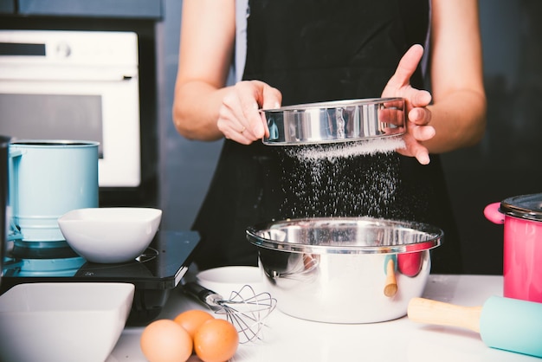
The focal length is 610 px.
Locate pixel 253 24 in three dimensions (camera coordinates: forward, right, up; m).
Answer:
(1.48, -0.04, 0.38)

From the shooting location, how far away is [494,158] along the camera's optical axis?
7.63ft

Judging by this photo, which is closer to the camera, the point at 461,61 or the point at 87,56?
the point at 461,61

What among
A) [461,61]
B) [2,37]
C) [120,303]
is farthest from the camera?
[2,37]

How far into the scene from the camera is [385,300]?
806 mm

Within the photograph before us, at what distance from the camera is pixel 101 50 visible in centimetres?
213

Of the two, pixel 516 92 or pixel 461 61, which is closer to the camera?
pixel 461 61

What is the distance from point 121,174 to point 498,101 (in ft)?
4.70

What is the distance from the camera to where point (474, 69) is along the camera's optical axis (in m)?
1.38

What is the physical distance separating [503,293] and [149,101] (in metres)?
1.60

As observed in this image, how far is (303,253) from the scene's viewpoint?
783mm

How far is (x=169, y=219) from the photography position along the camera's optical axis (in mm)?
2322

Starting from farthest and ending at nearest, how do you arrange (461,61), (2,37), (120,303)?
(2,37) → (461,61) → (120,303)

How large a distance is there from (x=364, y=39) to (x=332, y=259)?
32.7 inches

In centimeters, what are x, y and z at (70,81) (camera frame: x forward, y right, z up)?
(213, -70, 35)

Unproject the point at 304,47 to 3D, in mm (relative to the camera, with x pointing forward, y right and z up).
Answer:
(1478, 81, 326)

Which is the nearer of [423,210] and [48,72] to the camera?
[423,210]

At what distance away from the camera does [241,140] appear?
43.1 inches

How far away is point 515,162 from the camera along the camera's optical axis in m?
2.32

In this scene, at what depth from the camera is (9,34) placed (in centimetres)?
211

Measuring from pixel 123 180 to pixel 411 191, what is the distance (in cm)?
112

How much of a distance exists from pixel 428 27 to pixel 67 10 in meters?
1.33

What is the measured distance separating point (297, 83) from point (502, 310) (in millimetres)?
888
